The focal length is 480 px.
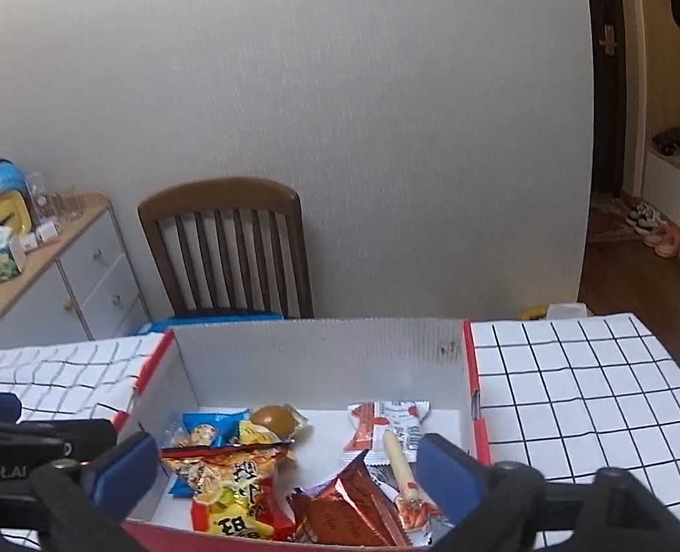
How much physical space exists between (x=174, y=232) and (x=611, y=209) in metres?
2.481

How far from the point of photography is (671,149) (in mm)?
2208

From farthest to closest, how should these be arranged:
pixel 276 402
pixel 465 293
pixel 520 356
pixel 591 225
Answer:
pixel 591 225
pixel 465 293
pixel 520 356
pixel 276 402

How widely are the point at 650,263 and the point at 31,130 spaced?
2.585 meters

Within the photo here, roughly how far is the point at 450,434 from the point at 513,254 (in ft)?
3.045

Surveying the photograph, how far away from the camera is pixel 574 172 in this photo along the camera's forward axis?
112.4cm

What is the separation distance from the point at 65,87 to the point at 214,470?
109.3cm

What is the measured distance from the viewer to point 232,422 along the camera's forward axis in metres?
0.408

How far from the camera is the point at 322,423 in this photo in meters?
0.438

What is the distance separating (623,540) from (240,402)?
1.439 ft

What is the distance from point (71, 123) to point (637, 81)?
2.826m

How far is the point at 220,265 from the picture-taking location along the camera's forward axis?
48.34 inches

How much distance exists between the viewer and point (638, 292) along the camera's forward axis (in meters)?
1.859

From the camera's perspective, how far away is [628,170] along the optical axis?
8.417 ft

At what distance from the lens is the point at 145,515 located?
345mm

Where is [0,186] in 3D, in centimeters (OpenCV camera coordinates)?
(-82.9, -24.9, 96.1)

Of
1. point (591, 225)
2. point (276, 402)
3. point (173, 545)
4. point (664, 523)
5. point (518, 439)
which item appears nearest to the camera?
point (664, 523)

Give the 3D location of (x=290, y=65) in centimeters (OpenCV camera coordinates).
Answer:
(-10.0, -47.9, 100.6)

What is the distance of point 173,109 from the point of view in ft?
3.426

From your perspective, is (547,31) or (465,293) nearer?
(547,31)

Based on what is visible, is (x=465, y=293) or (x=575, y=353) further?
(x=465, y=293)

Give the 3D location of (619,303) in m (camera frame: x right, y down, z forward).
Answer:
(1.206, 0.085, 1.803)

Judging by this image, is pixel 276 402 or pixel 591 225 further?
pixel 591 225
